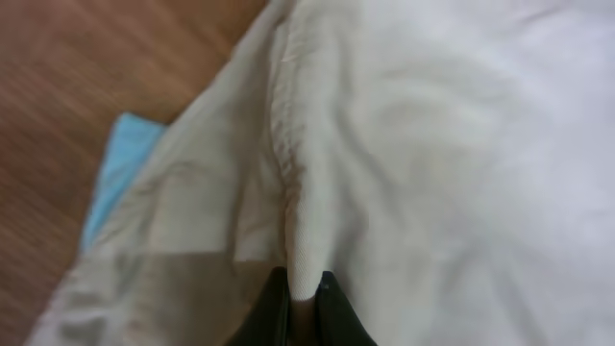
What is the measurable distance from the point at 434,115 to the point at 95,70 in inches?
6.33

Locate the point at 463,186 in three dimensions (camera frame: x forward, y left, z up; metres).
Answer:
(0.154, -0.076, -0.006)

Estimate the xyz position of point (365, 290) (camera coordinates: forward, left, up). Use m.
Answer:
(0.131, -0.024, -0.049)

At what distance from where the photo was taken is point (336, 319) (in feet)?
0.210

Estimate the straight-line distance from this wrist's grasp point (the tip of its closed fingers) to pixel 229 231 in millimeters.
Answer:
45

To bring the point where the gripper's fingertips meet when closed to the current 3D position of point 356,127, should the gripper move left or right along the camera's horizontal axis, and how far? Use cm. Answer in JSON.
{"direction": "right", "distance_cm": 2.2}

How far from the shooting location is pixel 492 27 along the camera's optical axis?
17.7 centimetres

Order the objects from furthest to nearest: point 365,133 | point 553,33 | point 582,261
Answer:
point 553,33, point 582,261, point 365,133

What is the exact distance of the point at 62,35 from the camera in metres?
0.140

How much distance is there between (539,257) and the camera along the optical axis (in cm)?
15.9

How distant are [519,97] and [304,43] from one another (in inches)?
5.10

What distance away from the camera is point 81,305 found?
0.117 metres

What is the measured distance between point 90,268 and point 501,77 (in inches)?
8.71

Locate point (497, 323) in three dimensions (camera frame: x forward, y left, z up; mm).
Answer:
(145, -88, -70)

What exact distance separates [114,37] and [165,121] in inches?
1.87

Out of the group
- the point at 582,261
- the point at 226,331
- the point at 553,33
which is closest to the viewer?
the point at 226,331

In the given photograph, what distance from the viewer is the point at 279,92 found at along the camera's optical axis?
13.1cm

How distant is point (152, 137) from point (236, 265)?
6.6cm

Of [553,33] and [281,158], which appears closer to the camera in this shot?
[281,158]

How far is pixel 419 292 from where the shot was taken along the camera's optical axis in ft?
0.451

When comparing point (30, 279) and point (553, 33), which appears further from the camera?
point (553, 33)

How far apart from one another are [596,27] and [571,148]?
0.272 feet

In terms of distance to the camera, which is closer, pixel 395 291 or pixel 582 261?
pixel 395 291

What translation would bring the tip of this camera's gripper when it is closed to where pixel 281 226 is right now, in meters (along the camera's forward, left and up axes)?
(0.025, 0.010, 0.014)

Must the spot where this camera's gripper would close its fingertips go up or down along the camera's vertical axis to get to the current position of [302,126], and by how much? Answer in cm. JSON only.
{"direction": "up", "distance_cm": 5.3}

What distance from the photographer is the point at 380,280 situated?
0.133 meters

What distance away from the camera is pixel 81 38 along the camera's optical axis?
14.1 cm
